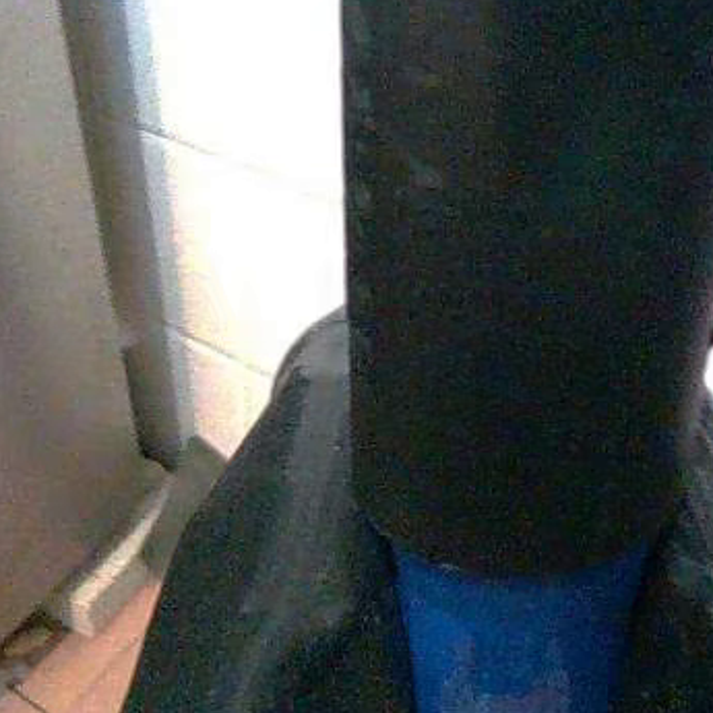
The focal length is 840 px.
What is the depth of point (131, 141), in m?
0.795
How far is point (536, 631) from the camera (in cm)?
6.2
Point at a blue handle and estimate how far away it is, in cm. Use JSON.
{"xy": [511, 662], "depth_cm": 6.4}
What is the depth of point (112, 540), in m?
0.887
